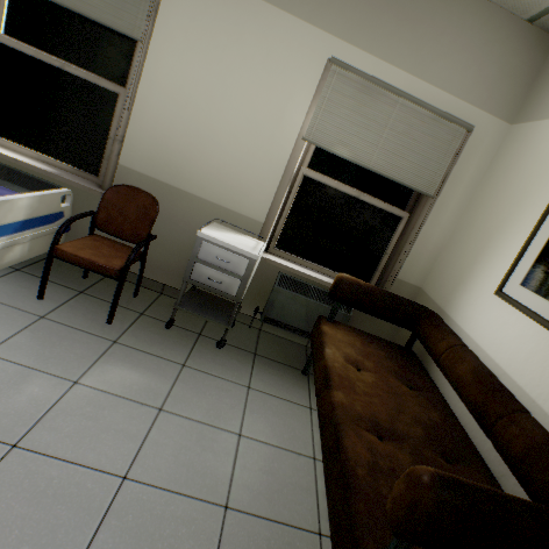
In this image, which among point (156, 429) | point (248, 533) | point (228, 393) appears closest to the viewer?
point (248, 533)

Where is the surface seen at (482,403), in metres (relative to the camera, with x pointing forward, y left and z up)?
(1.93, -1.13, -0.70)

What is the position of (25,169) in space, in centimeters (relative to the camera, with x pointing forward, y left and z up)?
(339, 213, 90)

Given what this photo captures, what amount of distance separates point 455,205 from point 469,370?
172 centimetres

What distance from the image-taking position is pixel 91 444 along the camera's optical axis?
74.5 inches

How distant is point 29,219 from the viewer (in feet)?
8.26

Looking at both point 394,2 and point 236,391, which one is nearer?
point 236,391

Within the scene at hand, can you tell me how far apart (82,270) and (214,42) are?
7.38 ft

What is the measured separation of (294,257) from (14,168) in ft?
8.30

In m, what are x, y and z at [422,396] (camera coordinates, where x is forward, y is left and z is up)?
(2.46, -1.02, -0.83)

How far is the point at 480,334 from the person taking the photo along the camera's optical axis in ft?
7.97

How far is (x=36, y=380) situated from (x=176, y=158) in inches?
79.0

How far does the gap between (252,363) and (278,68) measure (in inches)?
95.3

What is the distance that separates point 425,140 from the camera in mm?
3098

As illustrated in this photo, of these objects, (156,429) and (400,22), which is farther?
(400,22)

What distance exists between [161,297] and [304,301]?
134cm

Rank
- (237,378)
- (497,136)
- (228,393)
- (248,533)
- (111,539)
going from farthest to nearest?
1. (497,136)
2. (237,378)
3. (228,393)
4. (248,533)
5. (111,539)

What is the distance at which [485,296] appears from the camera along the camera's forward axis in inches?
99.8

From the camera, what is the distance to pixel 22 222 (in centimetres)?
246

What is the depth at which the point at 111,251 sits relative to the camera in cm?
295

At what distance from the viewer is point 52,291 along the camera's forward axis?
9.91ft

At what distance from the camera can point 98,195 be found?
3.42 meters

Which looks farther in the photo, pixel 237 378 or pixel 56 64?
pixel 56 64
